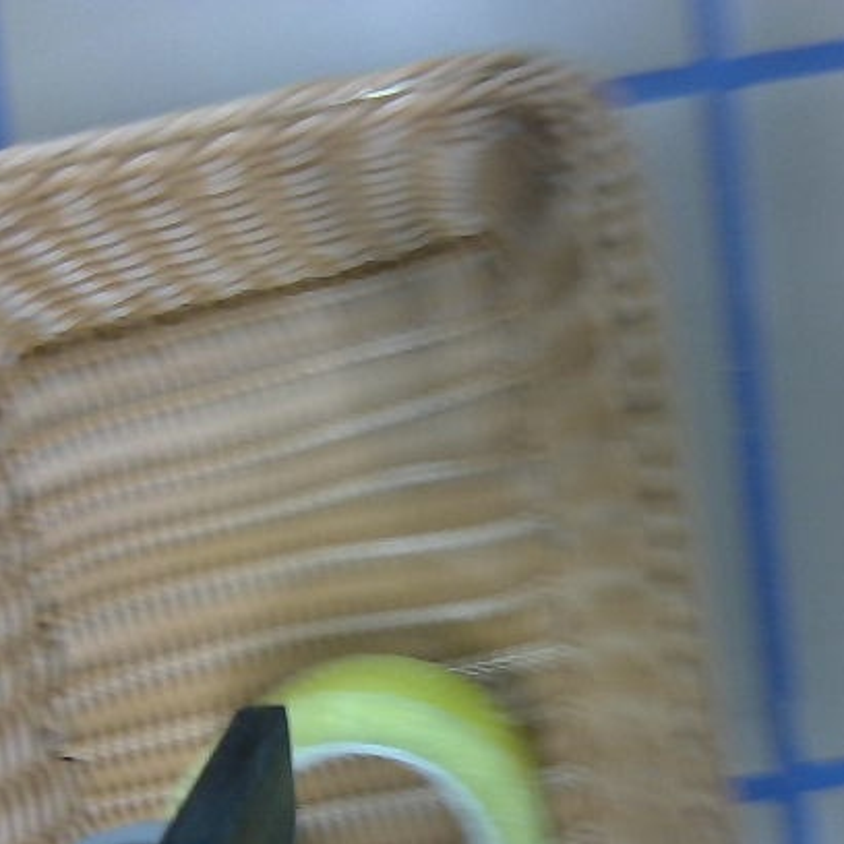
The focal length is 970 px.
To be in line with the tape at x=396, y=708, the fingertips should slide 1.9 inches to the left.
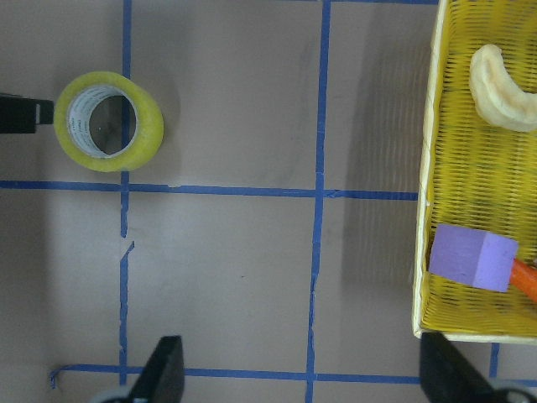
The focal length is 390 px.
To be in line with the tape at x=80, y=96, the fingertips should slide 9.0 inches to the left.
